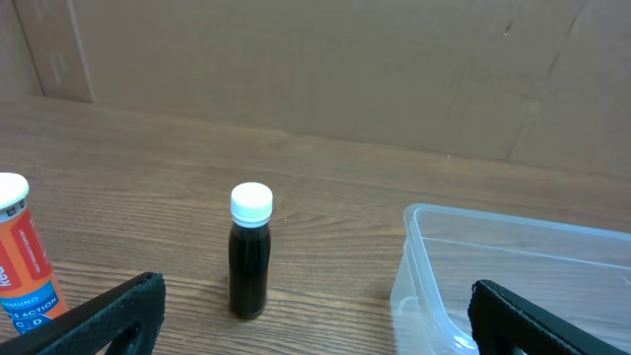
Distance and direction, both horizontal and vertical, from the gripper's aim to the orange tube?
Left by 16.2 centimetres / down by 6.8 centimetres.

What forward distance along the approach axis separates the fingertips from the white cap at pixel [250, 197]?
12.6 centimetres.

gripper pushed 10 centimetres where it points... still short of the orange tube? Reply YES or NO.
NO.

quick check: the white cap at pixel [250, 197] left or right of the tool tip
Left.

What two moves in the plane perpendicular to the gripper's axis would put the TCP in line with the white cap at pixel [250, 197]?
Left by 4.6 centimetres / down by 3.9 centimetres.

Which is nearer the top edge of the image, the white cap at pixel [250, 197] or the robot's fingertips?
The white cap at pixel [250, 197].

